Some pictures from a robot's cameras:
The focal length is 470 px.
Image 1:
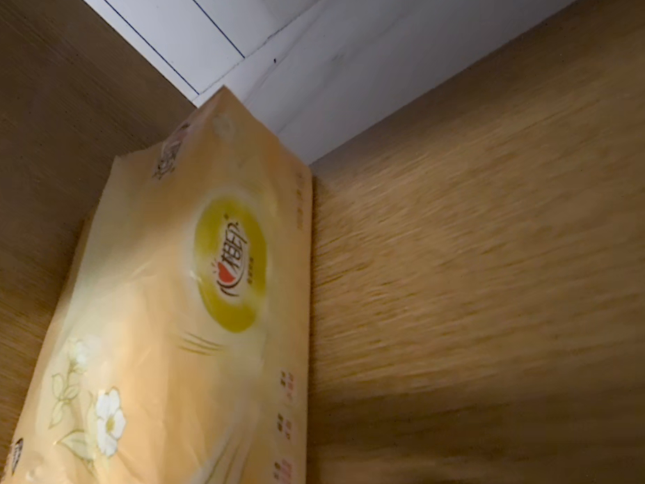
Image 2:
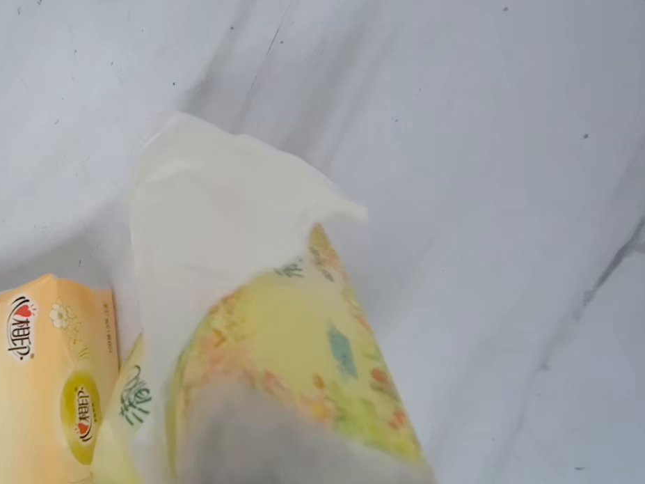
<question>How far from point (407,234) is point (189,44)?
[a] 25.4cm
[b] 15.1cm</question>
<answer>b</answer>
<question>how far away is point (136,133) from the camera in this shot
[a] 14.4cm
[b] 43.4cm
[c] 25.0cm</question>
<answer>c</answer>
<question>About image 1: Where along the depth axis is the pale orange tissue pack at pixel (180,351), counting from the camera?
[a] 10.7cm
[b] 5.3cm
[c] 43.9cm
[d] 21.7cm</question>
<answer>a</answer>
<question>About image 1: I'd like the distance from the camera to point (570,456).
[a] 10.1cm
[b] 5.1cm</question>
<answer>a</answer>
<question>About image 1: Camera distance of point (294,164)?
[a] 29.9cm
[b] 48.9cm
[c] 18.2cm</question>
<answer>c</answer>
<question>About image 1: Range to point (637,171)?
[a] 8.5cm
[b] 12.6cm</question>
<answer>b</answer>
